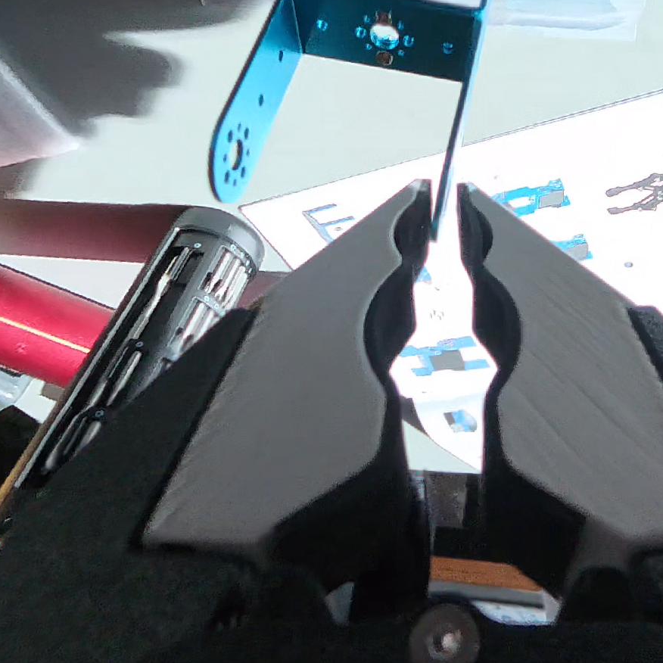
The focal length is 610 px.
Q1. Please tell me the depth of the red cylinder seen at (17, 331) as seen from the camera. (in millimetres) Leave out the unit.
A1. 449

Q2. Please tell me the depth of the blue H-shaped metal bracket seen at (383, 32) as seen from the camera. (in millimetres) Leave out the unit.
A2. 160

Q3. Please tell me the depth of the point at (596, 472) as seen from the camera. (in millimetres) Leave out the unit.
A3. 68

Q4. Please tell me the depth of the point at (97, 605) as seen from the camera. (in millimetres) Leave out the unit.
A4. 68

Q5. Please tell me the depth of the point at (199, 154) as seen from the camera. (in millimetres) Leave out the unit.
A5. 328

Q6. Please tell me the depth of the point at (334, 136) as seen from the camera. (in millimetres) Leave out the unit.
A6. 290

